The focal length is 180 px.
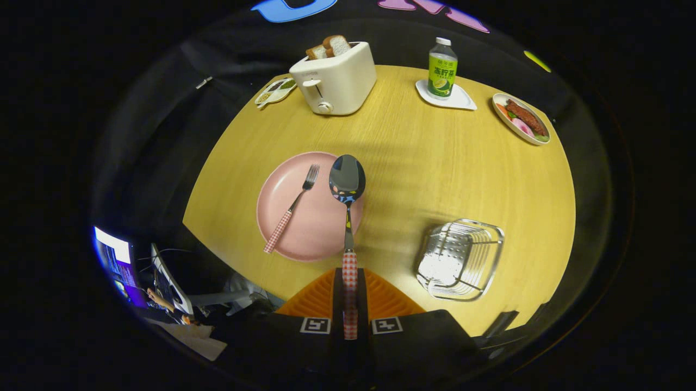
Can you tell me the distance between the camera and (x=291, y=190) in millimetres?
320

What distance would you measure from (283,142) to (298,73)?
19.3 cm

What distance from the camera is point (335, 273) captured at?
0.425ft

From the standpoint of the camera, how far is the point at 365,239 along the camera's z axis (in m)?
0.273

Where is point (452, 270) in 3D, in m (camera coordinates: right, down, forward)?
(0.156, 0.123, 0.230)

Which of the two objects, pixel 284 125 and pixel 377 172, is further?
pixel 284 125

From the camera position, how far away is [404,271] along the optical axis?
0.808 ft

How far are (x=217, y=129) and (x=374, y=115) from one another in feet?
2.862

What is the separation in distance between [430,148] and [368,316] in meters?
0.320

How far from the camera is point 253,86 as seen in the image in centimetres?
63.4

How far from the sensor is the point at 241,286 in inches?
40.54

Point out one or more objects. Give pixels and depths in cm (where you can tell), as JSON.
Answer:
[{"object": "white toaster", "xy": [334, 79], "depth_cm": 24.4}, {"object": "green bottle", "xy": [441, 69]}, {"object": "fork", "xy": [293, 207], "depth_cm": 30.1}, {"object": "wire cutlery holder", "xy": [460, 258]}, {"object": "spoon", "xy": [348, 181], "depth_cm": 18.2}, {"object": "small dish", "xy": [275, 91], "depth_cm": 45.7}]

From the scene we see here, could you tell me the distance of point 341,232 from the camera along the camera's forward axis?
27.8 centimetres

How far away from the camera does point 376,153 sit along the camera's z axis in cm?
31.5

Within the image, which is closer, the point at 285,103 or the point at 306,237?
the point at 306,237

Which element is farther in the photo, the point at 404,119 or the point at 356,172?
the point at 404,119

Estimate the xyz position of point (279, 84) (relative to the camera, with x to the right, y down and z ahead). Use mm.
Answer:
(-267, -494, 471)

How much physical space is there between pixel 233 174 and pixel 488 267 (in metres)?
0.606
